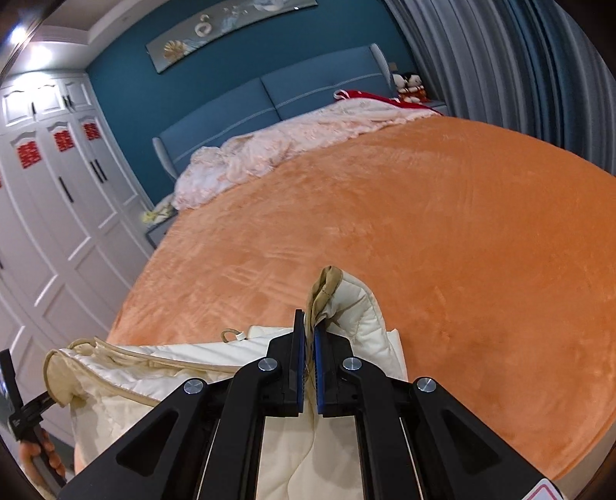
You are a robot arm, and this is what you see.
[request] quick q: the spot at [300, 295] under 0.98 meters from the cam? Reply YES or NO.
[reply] YES
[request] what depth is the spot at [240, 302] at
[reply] 0.46 meters
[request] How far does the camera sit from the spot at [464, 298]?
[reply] 0.27 meters
